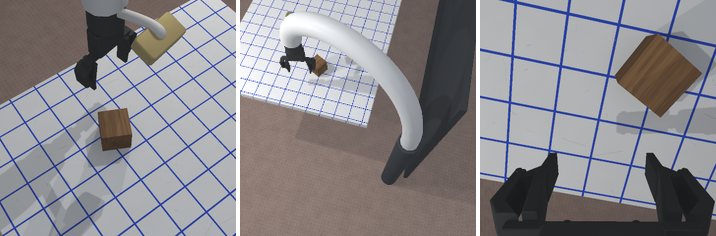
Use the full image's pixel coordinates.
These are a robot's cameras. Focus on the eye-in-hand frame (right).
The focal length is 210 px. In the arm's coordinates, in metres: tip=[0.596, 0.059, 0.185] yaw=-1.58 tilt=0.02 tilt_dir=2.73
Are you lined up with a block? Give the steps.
Block: pixel (657, 74)
Going straight down, the gripper lands at: (602, 125)
Error right in the image ≈ 0.050 m
Error up in the image ≈ 0.070 m
Image right, in the arm's axes = (cos(yaw), sin(yaw)) = (cos(-1.58), sin(-1.58)) = (-0.009, -1.000)
Image up, in the arm's axes = (-sin(yaw), cos(yaw)) = (1.000, -0.009)
Move = error right × image right + error up × image up = 0.050 × (-0.009, -1.000) + 0.070 × (1.000, -0.009) = (0.070, -0.051) m
Target = tip + move = (0.596, 0.059) + (0.070, -0.051) = (0.666, 0.008) m
Length of the move = √(0.070² + (-0.051)²) = 0.087 m
Lined up (within 0.02 m)? 0.087 ≥ 0.02, so no
